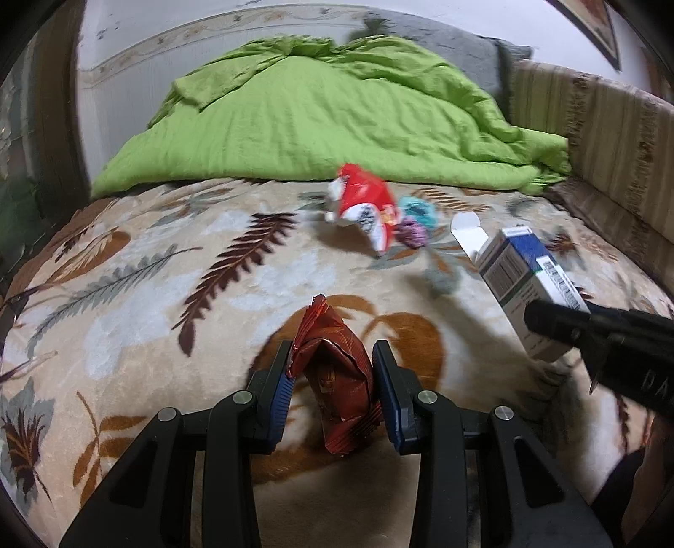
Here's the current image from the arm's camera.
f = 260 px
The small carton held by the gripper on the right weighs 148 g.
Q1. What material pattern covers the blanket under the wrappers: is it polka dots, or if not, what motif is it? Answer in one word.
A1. Leaves

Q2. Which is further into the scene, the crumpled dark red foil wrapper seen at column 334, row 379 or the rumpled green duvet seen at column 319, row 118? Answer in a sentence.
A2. Of the crumpled dark red foil wrapper seen at column 334, row 379 and the rumpled green duvet seen at column 319, row 118, the camera is farther from the rumpled green duvet.

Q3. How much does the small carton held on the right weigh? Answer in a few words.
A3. 148 g

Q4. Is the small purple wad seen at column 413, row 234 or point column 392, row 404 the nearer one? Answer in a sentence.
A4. Between the small purple wad seen at column 413, row 234 and point column 392, row 404, the one that comes first in depth is point column 392, row 404.

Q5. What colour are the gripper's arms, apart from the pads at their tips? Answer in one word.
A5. Black

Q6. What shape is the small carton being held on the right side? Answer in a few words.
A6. A rectangular box

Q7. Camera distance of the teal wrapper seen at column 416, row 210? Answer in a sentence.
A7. Relative to the camera, the teal wrapper seen at column 416, row 210 sits at a depth of 298 millimetres.

